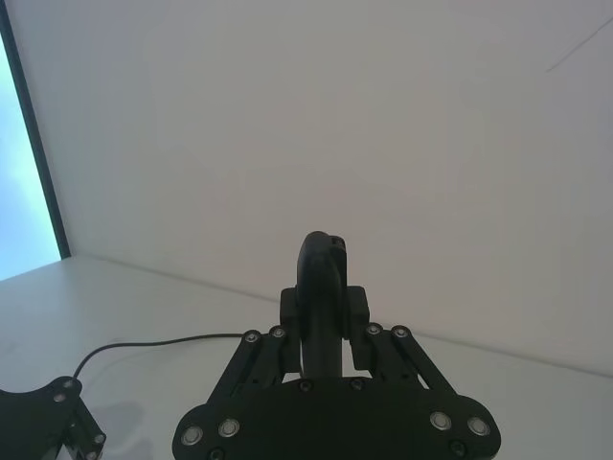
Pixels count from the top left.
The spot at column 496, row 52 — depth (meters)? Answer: 0.406 m.
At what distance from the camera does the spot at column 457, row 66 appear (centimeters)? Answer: 42.6 cm.
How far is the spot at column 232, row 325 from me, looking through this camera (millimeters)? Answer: 572 mm.
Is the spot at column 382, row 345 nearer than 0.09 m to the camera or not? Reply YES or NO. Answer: NO.
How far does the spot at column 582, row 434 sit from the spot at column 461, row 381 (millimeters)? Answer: 120 mm.
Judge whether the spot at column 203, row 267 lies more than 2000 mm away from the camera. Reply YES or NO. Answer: NO.
